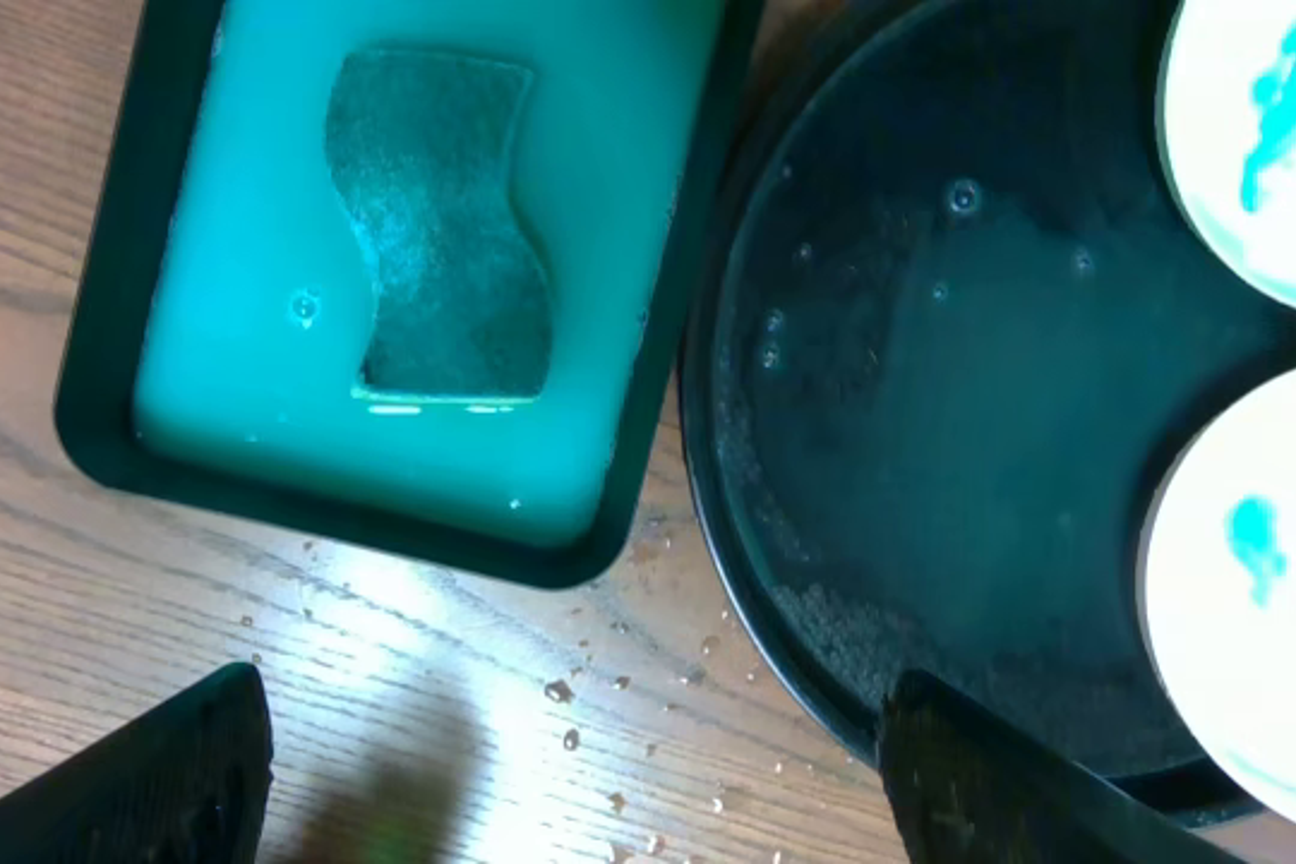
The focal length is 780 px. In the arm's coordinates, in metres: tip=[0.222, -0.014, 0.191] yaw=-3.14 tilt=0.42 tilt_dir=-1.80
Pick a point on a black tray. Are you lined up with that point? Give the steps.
Black tray: at (980, 334)
Where the gripper would land: (519, 499)
Offset right in the picture ≈ 0.179 m
Offset up in the picture ≈ 0.066 m
Picture right, in the arm's axes = (cos(yaw), sin(yaw)) = (cos(-3.14), sin(-3.14)) = (-1.000, -0.002)
Picture up, in the arm's axes = (-sin(yaw), cos(yaw)) = (0.002, -1.000)
Move = offset right · picture right + offset up · picture up = 0.179 · (-1.000, -0.002) + 0.066 · (0.002, -1.000) = (-0.179, -0.066) m
New position = tip + move = (0.222, -0.014) + (-0.179, -0.066) = (0.043, -0.080) m
Distance to move = √((-0.179)² + (-0.066)²) = 0.191 m
Lined up (within 0.02 m)? 0.191 ≥ 0.02, so no
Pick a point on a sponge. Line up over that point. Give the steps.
Sponge: at (423, 109)
Where the gripper would land: (519, 499)
Offset right in the picture ≈ -0.034 m
Offset up in the picture ≈ 0.133 m
Picture right, in the arm's axes = (cos(yaw), sin(yaw)) = (cos(-3.14), sin(-3.14)) = (-1.000, -0.002)
Picture up, in the arm's axes = (-sin(yaw), cos(yaw)) = (0.002, -1.000)
Move = offset right · picture right + offset up · picture up = -0.034 · (-1.000, -0.002) + 0.133 · (0.002, -1.000) = (0.034, -0.133) m
New position = tip + move = (0.222, -0.014) + (0.034, -0.133) = (0.256, -0.147) m
Distance to move = √(0.034² + (-0.133)²) = 0.137 m
Already lined up (within 0.02 m)? 0.137 ≥ 0.02, so no
